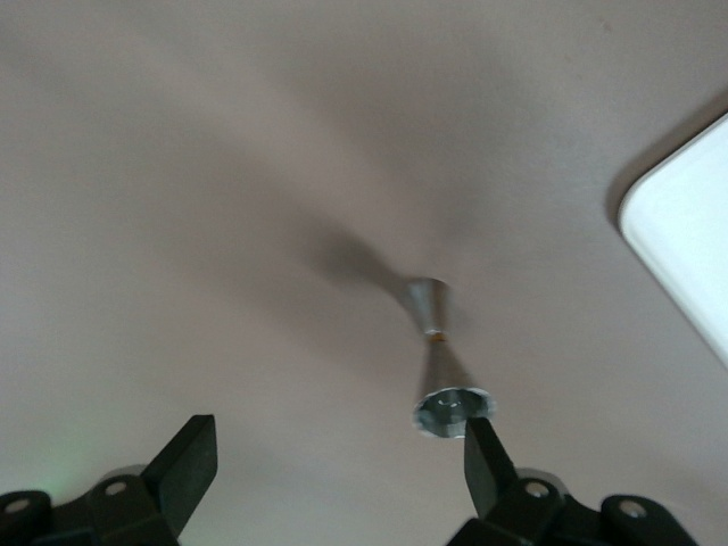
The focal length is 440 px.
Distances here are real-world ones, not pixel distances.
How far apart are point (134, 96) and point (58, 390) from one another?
298 mm

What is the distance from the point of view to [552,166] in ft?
0.967

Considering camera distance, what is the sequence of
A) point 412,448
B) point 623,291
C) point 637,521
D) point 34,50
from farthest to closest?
point 412,448 → point 623,291 → point 34,50 → point 637,521

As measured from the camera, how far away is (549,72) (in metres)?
0.261

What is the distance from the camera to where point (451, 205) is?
309 millimetres

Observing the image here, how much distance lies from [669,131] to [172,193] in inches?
13.02

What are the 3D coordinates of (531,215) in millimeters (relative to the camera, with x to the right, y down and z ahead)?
(118, -45, 315)

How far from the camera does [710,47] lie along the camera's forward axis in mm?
256

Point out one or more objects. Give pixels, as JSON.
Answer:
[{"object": "little metal jigger", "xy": [443, 364]}]

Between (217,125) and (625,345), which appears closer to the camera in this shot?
(217,125)

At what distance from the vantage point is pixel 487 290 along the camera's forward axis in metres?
0.353

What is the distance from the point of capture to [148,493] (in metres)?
0.106

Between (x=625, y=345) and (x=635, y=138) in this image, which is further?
(x=625, y=345)

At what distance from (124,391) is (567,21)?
45.2 cm

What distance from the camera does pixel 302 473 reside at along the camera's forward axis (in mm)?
495

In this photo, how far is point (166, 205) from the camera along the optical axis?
302mm

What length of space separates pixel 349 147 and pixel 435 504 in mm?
459

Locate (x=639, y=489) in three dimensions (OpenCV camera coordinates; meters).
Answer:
(0.336, 0.262, 0.539)
